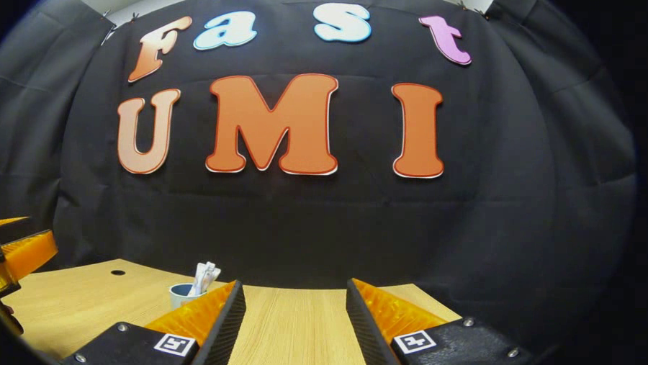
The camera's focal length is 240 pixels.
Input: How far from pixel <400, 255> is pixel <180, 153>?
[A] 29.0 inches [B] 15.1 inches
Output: [A]
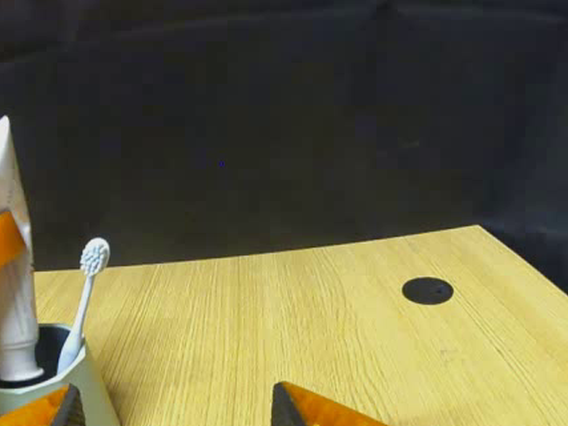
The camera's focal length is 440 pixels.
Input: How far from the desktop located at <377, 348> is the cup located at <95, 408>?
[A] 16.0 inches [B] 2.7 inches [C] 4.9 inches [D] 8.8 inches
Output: [D]
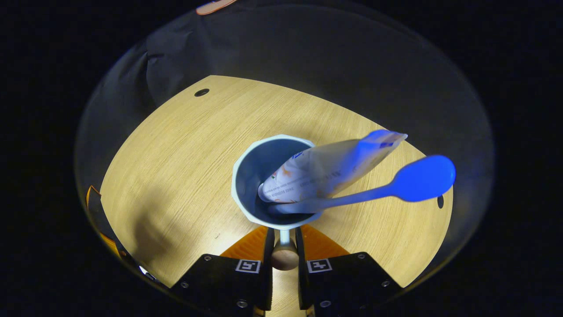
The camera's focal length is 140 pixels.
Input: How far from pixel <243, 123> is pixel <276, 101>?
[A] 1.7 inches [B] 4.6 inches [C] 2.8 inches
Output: [B]
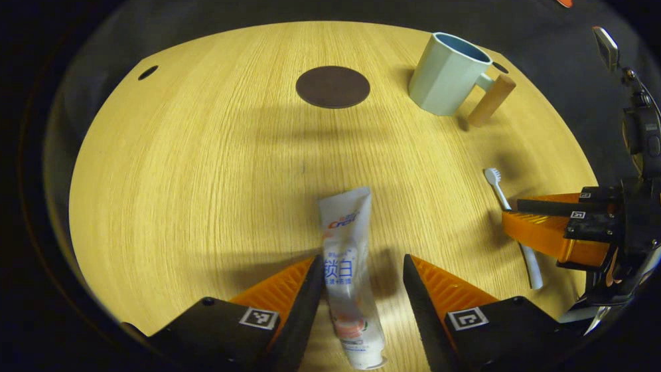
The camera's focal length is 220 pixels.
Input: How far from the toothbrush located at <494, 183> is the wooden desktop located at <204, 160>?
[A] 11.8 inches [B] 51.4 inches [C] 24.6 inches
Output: [A]
